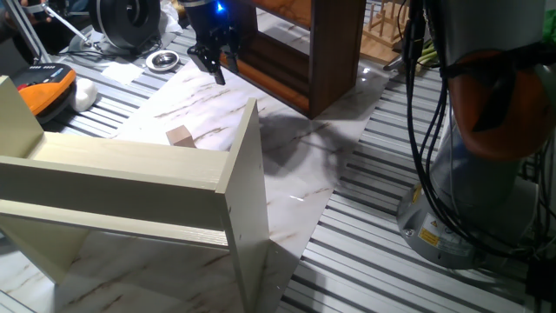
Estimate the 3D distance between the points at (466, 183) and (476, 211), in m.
0.053
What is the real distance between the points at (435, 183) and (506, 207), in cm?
11.8
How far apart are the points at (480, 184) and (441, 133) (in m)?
0.117
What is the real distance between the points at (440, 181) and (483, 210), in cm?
8.1
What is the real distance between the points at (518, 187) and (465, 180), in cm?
8.6
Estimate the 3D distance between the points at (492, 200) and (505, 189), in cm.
2.7
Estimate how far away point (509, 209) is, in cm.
67.5
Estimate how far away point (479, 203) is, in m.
0.659
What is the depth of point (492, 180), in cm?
65.3
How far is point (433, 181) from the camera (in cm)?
70.4
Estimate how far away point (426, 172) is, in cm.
72.6
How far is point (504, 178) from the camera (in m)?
0.652
